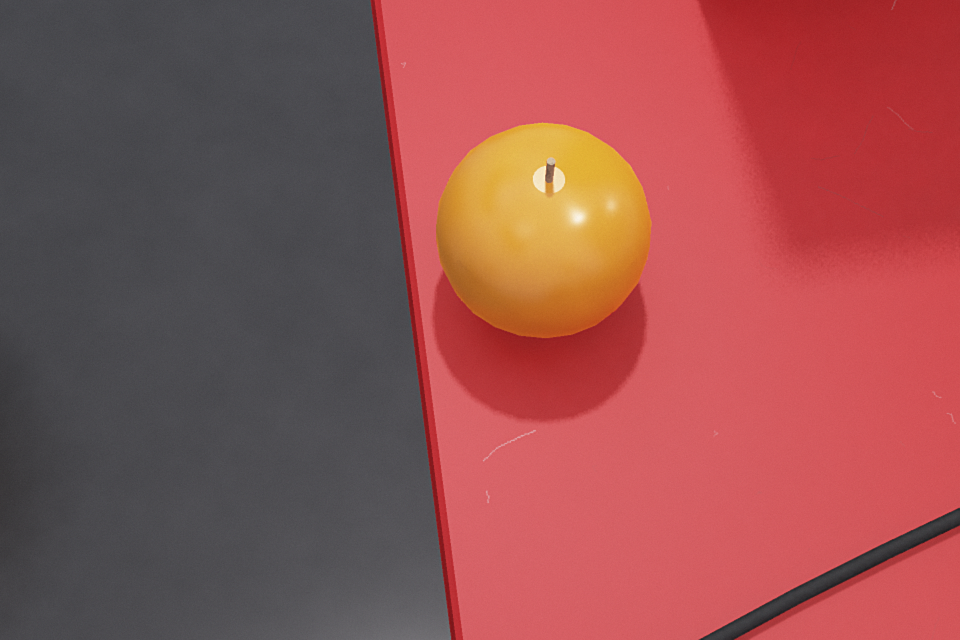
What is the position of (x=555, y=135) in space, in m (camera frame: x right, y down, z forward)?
(0.022, -0.055, 0.608)

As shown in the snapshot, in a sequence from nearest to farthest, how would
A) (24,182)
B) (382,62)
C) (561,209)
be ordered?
(561,209)
(382,62)
(24,182)

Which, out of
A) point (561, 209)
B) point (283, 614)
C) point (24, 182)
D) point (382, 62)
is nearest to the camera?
point (561, 209)

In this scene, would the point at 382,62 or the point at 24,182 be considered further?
the point at 24,182

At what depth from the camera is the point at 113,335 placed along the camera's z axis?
1497mm

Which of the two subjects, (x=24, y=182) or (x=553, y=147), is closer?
(x=553, y=147)

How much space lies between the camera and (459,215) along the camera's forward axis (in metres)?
0.60

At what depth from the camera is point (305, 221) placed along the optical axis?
5.069 feet

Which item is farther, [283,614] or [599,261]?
[283,614]

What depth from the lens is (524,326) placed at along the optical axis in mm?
610

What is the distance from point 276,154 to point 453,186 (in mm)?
976

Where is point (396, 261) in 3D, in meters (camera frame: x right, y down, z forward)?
(-0.063, -0.044, 1.531)

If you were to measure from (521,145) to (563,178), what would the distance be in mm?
18

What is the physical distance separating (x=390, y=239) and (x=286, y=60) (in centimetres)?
18.2

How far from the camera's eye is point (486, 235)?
1.957 ft

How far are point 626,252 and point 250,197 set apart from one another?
3.208 feet

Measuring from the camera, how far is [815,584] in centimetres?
60.1

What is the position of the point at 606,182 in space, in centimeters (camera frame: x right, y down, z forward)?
(3.7, -4.0, 60.1)

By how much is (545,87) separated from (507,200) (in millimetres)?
99

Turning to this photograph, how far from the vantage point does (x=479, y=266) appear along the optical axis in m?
0.60

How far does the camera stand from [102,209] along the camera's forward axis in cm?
154.5

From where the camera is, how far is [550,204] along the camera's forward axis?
59.3 cm

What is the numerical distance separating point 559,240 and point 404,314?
923 mm
